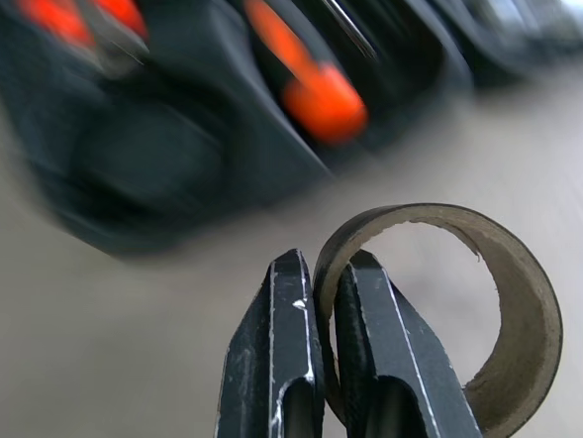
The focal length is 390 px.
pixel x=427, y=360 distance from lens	6 centimeters
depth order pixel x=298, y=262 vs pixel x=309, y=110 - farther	Pixel x=309, y=110
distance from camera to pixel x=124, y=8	14 centimeters
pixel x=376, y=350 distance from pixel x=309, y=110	9 centimeters
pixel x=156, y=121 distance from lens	13 centimeters
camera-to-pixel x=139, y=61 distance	14 centimeters
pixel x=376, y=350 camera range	6 centimeters
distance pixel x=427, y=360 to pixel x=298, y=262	3 centimeters
